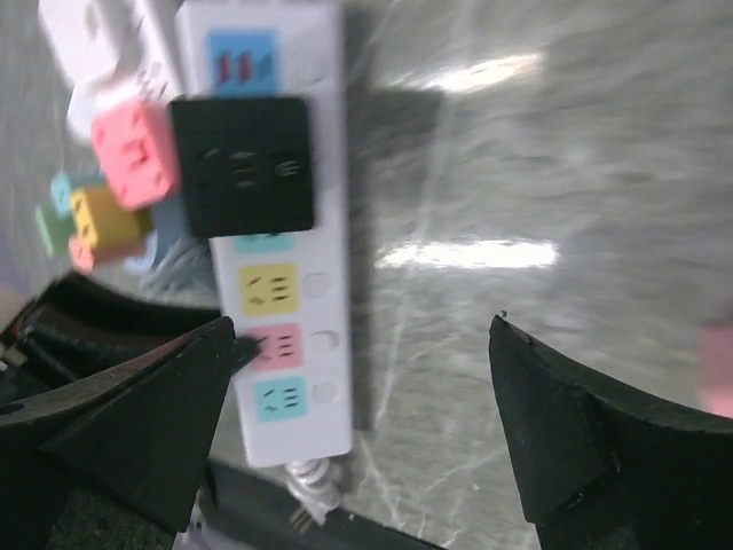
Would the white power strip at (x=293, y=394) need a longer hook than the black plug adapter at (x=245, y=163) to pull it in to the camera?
yes

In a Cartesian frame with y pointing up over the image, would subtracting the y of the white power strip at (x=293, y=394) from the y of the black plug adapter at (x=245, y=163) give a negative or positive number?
positive

